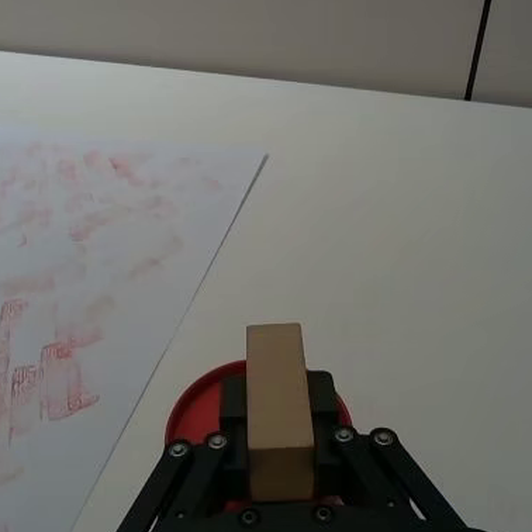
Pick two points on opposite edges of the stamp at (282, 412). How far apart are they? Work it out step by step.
Real size ≈ 1.7 cm
Opposite edges: (247, 414), (312, 411)
Apparent size = √((312 - 247)² + (414 - 411)²) = 65 px
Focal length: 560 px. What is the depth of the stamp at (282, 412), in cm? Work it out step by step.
Depth = focal length · real size / apparent size = 560 · 1.7 / 65 = 14.6 cm
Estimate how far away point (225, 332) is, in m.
0.243
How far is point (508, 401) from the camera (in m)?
0.211
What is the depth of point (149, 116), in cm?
40.3
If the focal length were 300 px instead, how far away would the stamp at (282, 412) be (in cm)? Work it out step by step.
Depth = focal length · real size / apparent size = 300 · 1.7 / 65 = 7.8 cm
